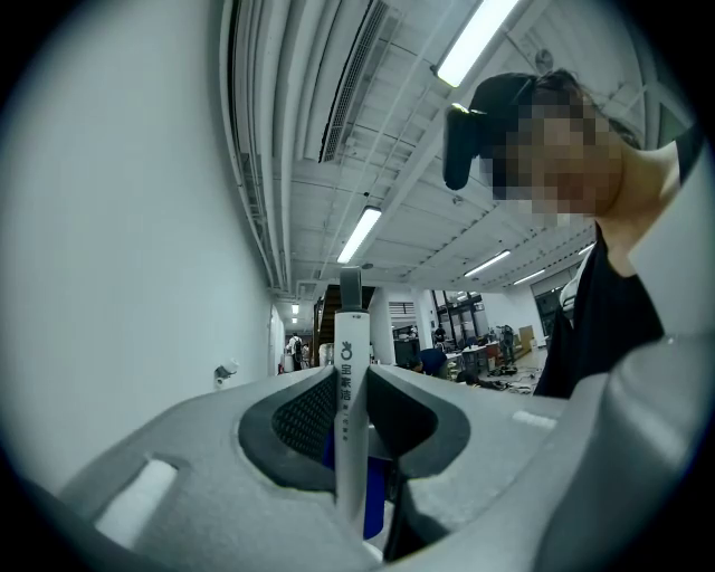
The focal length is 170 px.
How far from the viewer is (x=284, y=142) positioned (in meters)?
0.944

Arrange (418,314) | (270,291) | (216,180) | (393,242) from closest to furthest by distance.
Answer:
(216,180)
(393,242)
(270,291)
(418,314)

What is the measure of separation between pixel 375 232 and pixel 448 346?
14.076ft

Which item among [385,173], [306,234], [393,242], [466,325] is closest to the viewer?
[385,173]

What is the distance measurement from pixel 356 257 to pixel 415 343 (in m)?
2.684

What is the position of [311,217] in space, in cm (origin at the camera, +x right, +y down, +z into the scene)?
(-56.2, -90.6, 219.7)

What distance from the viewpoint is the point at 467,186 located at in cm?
173.0

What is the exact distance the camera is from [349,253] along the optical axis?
2.431m

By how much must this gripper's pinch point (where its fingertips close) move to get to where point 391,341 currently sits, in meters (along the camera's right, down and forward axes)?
(0.891, 1.277, 3.595)

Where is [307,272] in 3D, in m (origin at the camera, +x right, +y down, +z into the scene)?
(-0.959, -0.245, 3.578)

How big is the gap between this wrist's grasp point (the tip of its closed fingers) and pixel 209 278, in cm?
146.8

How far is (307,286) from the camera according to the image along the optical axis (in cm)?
377.0

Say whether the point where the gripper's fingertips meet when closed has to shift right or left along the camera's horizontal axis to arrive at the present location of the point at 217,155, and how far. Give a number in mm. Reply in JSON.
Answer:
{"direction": "left", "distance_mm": 989}

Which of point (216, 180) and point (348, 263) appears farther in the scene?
point (348, 263)

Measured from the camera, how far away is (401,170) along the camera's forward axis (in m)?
1.586

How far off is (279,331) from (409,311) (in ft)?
11.425

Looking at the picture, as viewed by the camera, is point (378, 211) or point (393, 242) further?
point (393, 242)

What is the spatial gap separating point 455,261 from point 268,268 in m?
4.021

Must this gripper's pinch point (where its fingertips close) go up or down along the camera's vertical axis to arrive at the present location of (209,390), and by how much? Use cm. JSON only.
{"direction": "down", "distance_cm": 75.8}

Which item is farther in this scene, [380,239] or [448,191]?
[380,239]

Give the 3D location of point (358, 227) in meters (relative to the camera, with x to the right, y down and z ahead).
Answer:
(0.067, -0.654, 1.915)

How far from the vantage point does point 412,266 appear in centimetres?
374.1

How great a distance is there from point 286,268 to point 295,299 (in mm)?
1656

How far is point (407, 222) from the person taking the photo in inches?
95.88

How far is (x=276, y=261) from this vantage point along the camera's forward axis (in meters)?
2.487

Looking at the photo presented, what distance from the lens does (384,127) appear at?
0.998 metres

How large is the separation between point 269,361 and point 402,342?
3.275 meters
